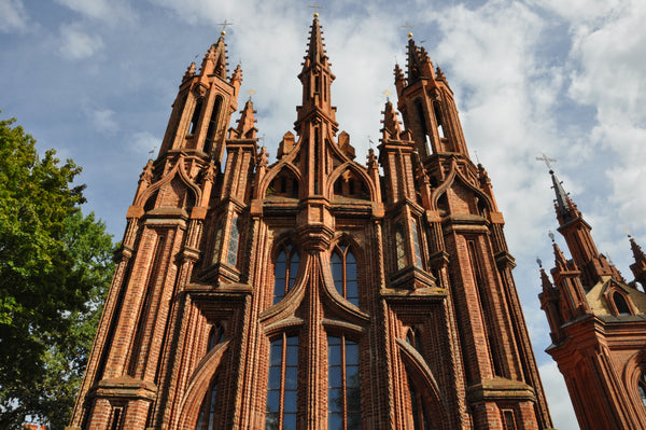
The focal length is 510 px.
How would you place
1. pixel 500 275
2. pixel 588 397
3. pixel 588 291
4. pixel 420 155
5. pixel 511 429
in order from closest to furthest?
pixel 511 429 < pixel 500 275 < pixel 420 155 < pixel 588 397 < pixel 588 291

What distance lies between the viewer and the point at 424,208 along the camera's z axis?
1708 centimetres

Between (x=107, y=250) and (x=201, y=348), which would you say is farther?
(x=107, y=250)

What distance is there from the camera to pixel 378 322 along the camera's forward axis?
46.5ft

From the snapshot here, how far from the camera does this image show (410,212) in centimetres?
1625

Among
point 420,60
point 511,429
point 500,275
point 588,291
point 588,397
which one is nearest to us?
point 511,429

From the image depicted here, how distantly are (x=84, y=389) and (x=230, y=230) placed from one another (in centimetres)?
586

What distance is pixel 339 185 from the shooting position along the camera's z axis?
18.2 meters

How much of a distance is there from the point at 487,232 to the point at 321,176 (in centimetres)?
572

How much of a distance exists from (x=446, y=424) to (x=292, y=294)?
5.28 meters

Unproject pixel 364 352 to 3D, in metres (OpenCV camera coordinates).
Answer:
(1.12, 3.72, 13.89)

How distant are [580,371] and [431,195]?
2028cm

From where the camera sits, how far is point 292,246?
16.5 metres

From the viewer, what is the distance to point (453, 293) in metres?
15.2

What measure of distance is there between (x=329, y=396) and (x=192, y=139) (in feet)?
37.8

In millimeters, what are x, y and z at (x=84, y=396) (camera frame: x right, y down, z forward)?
(-6053, 4591, 13047)

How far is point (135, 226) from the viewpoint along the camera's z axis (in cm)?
1659

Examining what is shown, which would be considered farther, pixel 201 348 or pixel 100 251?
pixel 100 251

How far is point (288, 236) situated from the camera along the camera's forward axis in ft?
54.1

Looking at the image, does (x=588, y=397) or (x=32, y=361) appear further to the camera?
(x=588, y=397)

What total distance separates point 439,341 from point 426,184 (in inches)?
227

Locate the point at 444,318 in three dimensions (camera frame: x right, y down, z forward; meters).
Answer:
(3.33, 2.84, 14.13)

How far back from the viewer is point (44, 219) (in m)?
15.7
